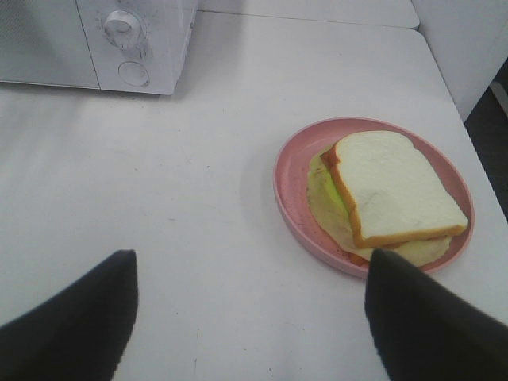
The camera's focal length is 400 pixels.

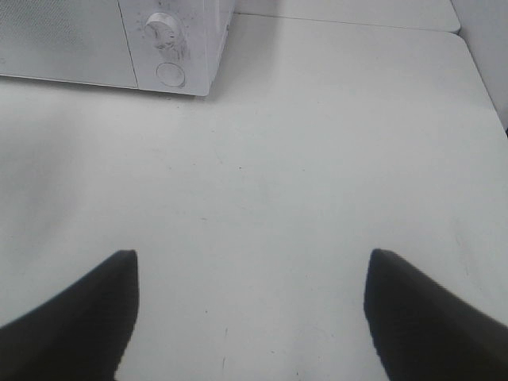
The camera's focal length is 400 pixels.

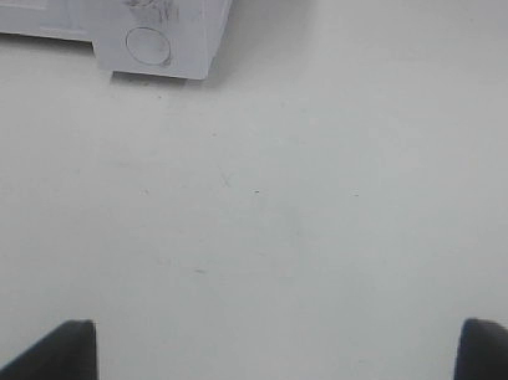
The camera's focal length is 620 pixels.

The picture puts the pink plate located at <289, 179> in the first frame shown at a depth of 442 mm.
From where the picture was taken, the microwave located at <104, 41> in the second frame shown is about 471 mm away.
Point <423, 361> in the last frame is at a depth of 381 mm.
